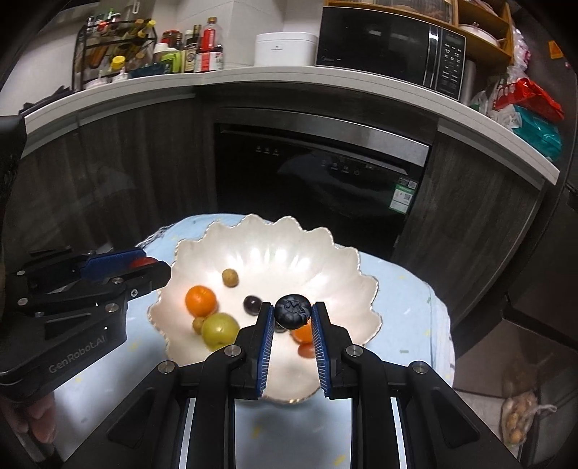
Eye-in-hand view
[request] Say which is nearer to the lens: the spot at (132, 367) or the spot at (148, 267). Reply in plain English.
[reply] Looks like the spot at (148, 267).
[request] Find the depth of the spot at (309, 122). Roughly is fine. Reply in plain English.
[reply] 46 centimeters.
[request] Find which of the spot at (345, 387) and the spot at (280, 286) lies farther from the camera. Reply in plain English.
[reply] The more distant is the spot at (280, 286).
